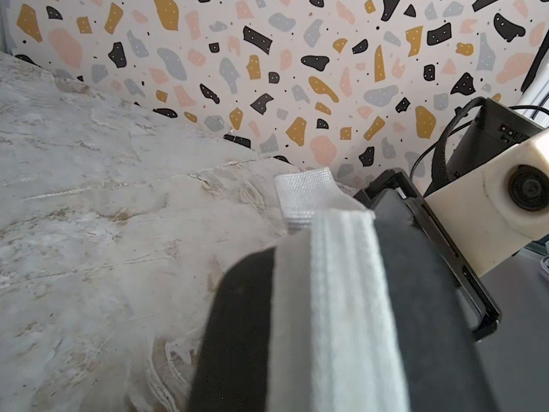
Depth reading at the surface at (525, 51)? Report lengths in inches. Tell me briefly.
From the viewpoint of this photo, the surface at (525, 51) is 21.2 in away.

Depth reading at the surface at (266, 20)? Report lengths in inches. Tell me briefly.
From the viewpoint of this photo, the surface at (266, 20) is 24.6 in away.

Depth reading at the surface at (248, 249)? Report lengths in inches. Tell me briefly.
From the viewpoint of this photo, the surface at (248, 249) is 19.1 in away.

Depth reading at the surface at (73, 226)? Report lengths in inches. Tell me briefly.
From the viewpoint of this photo, the surface at (73, 226) is 17.5 in away.

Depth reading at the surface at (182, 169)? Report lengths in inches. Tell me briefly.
From the viewpoint of this photo, the surface at (182, 169) is 22.9 in away.

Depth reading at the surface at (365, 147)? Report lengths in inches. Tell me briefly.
From the viewpoint of this photo, the surface at (365, 147) is 27.4 in away.

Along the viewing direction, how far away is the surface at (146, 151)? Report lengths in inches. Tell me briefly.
The surface at (146, 151) sits 23.4 in from the camera.

